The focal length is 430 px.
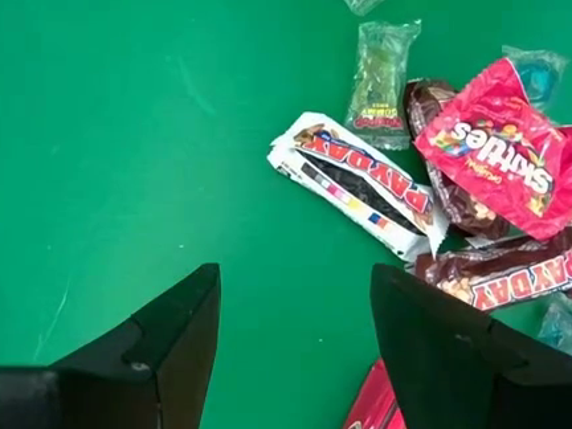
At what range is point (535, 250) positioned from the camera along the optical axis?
22.4 cm

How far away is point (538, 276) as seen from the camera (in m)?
0.219

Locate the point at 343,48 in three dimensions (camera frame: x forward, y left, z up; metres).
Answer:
(0.264, -0.034, 0.101)

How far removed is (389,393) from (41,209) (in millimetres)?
201

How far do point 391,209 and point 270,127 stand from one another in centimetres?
8.2

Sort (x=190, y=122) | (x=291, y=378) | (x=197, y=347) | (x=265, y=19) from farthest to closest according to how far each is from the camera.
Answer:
1. (x=265, y=19)
2. (x=190, y=122)
3. (x=291, y=378)
4. (x=197, y=347)

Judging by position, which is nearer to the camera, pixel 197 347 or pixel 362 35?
pixel 197 347

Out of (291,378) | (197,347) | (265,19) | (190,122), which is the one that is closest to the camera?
(197,347)

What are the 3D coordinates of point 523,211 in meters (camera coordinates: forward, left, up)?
(0.226, -0.117, 0.002)

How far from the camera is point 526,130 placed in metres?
0.226

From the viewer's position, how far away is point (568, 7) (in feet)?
0.947

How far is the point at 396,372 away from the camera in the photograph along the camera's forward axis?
92 mm

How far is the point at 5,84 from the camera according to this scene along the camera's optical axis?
235mm

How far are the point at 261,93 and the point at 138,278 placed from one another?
5.00 inches

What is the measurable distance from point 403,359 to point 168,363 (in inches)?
1.89

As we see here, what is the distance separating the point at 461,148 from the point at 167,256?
162 mm

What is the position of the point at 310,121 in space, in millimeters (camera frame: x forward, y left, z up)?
(241, -13, 52)

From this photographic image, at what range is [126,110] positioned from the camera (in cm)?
24.0

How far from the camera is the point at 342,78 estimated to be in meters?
0.259

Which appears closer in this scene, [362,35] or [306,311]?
[306,311]

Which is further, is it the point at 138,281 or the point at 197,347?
the point at 138,281

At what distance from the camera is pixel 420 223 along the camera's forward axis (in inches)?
8.57

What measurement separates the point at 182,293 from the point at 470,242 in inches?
7.32
